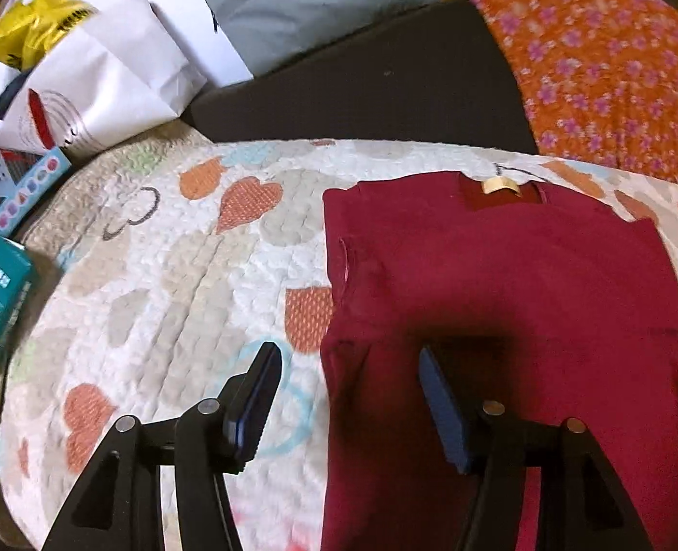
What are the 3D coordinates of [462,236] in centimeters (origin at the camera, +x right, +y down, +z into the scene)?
(10.4, -3.3, 23.6)

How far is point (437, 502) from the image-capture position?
127 mm

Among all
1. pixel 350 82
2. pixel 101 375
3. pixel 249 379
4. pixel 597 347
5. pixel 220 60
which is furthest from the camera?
pixel 220 60

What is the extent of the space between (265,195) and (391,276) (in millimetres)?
209

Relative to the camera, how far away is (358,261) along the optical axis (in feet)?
0.73

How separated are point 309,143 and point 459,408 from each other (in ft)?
1.46

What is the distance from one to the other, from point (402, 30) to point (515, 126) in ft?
0.77

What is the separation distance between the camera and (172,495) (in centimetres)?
14.4

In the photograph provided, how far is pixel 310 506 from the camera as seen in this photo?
5.79 inches

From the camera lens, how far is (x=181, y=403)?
20.0cm

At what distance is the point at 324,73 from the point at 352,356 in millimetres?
432

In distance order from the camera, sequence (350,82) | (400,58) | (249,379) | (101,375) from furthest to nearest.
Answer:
(350,82) > (400,58) > (101,375) > (249,379)

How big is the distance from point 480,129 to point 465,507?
19.10 inches

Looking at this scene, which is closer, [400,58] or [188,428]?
[188,428]

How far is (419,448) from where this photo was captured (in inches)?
5.96

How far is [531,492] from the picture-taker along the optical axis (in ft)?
0.37

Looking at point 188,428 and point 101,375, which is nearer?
point 188,428

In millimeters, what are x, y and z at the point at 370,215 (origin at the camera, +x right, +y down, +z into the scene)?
(27, -53, 261)

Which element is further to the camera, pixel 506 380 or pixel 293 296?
pixel 293 296

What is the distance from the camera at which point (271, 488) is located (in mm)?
157

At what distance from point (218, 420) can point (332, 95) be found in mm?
482

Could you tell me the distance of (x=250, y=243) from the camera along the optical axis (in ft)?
1.00

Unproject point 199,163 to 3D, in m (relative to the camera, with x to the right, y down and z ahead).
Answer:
(-0.231, -0.184, 0.431)
